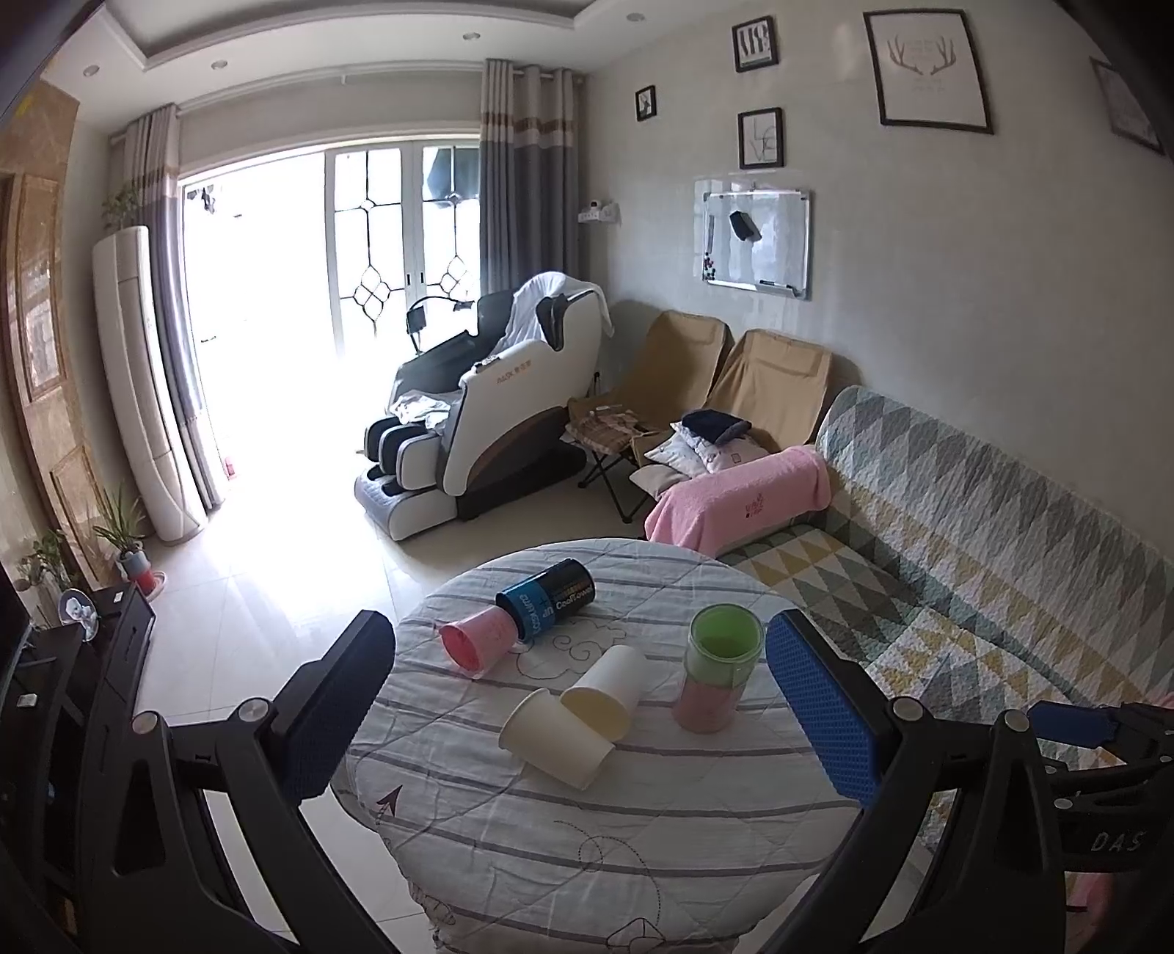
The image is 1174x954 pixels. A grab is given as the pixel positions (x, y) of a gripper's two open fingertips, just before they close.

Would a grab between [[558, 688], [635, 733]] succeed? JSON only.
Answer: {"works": true}

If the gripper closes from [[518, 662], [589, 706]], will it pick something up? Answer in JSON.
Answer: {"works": false, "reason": "finger_hits_object"}

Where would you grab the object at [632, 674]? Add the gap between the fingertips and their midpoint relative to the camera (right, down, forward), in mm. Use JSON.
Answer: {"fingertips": [[558, 687], [635, 732]], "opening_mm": 89, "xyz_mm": [18, 212, 384]}

